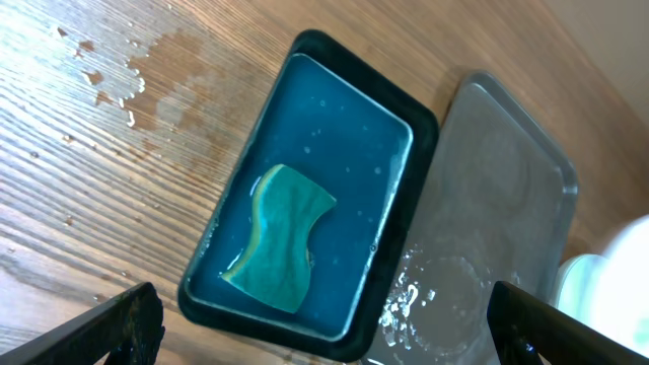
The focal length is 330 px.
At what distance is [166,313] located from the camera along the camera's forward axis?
27.1 centimetres

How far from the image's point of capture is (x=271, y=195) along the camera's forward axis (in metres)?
0.301

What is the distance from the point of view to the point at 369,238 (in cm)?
35.5

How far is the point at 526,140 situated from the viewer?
0.490 meters

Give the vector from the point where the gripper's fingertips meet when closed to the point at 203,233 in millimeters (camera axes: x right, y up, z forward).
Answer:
(-104, -10, 189)

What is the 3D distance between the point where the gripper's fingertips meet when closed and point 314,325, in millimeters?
251

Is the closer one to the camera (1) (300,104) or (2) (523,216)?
(1) (300,104)

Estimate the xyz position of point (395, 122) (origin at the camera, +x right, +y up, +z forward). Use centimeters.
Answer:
(8.0, 6.9, 37.4)

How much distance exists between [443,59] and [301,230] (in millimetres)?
290

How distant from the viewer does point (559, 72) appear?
540mm

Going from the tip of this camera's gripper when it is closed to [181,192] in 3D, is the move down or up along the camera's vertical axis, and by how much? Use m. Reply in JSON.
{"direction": "up", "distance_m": 0.026}

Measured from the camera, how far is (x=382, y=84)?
13.21 inches

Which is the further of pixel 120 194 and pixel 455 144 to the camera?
pixel 455 144

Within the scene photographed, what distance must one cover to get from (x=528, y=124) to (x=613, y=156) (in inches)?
10.47

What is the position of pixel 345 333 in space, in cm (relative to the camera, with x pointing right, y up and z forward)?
(2.0, -15.1, 33.1)

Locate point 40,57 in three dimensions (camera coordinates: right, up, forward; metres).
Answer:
(-0.210, 0.093, 0.240)

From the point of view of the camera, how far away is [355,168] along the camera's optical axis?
1.152 feet

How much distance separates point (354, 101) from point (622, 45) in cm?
52.0

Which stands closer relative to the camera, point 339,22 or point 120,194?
point 120,194

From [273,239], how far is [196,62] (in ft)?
0.564

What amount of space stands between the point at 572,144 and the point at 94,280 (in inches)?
26.70

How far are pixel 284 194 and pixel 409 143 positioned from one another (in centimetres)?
16.3

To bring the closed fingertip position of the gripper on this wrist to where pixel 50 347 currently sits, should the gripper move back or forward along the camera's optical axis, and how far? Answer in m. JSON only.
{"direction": "back", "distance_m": 0.034}

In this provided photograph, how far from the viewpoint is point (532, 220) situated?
49.1cm

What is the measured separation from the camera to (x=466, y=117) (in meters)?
0.434

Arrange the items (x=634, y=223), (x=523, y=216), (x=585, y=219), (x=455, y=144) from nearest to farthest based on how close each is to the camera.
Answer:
(x=455, y=144) < (x=523, y=216) < (x=585, y=219) < (x=634, y=223)

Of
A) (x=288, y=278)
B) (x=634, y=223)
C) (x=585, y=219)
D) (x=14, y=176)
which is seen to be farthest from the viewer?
(x=634, y=223)
